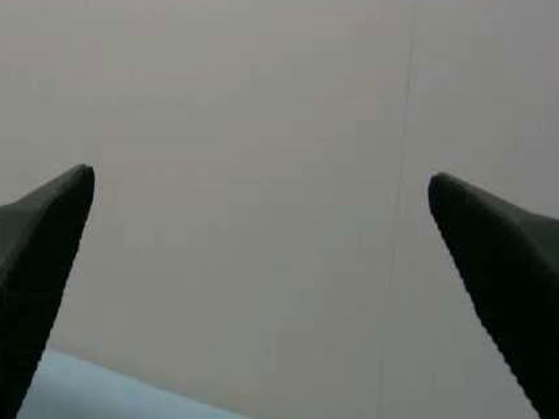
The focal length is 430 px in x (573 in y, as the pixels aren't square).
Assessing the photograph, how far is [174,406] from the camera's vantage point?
79.1cm

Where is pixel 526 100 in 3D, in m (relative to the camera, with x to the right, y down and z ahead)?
(0.461, -0.156, 0.857)

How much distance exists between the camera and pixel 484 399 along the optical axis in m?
0.83

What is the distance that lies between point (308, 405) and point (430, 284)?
294 millimetres

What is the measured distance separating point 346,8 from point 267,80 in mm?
196

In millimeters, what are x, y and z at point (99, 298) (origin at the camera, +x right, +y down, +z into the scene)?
(-392, 146, 889)

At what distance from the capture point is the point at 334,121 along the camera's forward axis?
88.5cm

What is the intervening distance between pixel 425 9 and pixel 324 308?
0.49 m

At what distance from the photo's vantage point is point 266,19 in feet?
2.98

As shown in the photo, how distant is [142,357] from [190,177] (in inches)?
11.88

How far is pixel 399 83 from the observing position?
878 mm

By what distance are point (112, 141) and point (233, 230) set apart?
1.034 feet

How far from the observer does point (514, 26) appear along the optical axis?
86.7 centimetres

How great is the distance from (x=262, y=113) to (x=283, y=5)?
0.18 meters

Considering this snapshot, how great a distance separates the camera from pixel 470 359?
0.84 meters

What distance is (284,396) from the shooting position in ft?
2.84

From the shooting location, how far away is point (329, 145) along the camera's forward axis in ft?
2.90

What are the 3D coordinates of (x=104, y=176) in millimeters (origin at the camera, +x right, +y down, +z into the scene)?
(-390, -55, 906)
